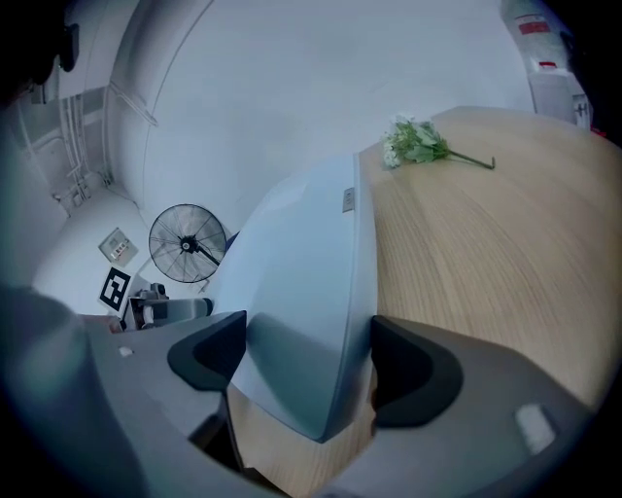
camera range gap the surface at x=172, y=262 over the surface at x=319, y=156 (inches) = 18.6
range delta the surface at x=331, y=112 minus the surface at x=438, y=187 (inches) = 14.9
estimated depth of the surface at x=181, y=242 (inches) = 47.3
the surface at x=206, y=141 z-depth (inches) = 30.8
